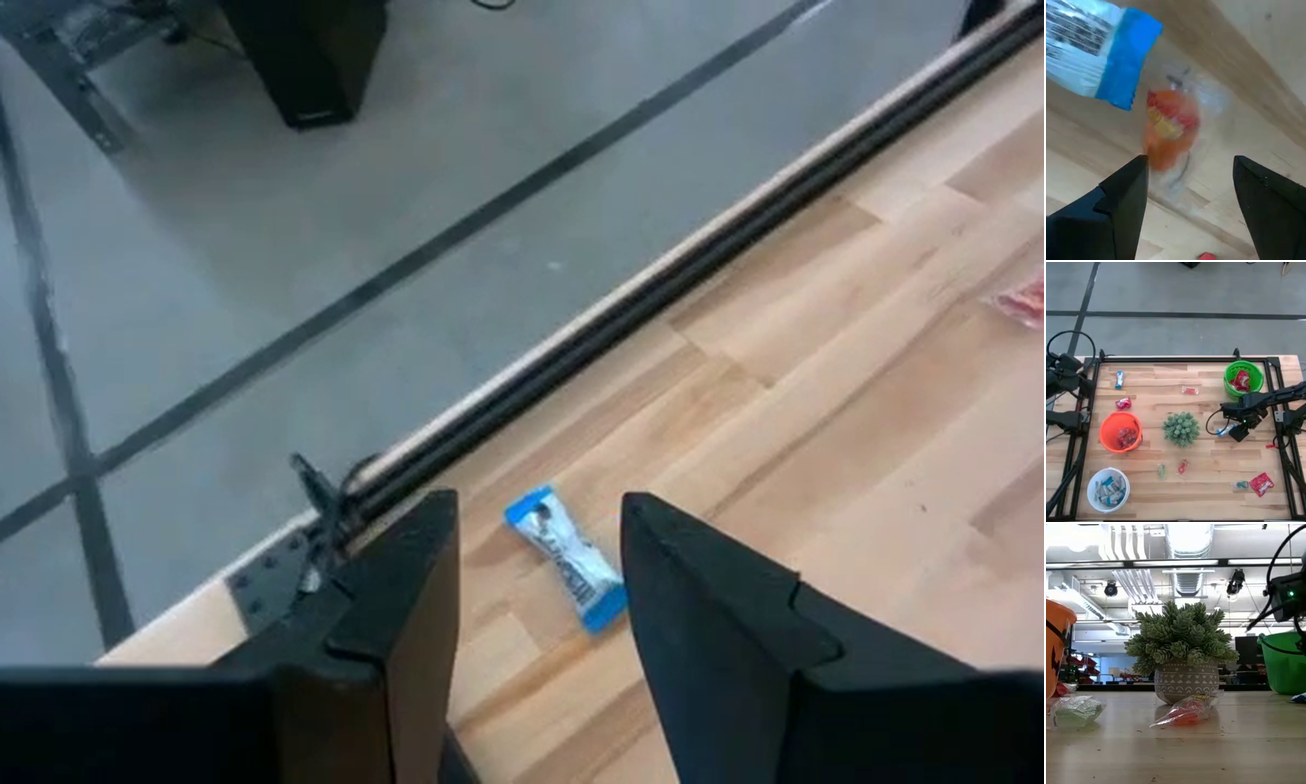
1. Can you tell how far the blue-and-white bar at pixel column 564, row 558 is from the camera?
Looking through the camera, the blue-and-white bar at pixel column 564, row 558 is about 0.42 meters away.
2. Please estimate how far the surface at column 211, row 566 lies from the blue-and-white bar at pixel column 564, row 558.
Straight-line distance, the surface at column 211, row 566 to the blue-and-white bar at pixel column 564, row 558: 1.29 meters.
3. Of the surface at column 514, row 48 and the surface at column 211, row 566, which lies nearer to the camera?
When the surface at column 514, row 48 and the surface at column 211, row 566 are compared by distance to the camera, the closer is the surface at column 211, row 566.
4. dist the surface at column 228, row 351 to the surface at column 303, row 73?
From the surface at column 228, row 351 to the surface at column 303, row 73 it is 0.94 meters.
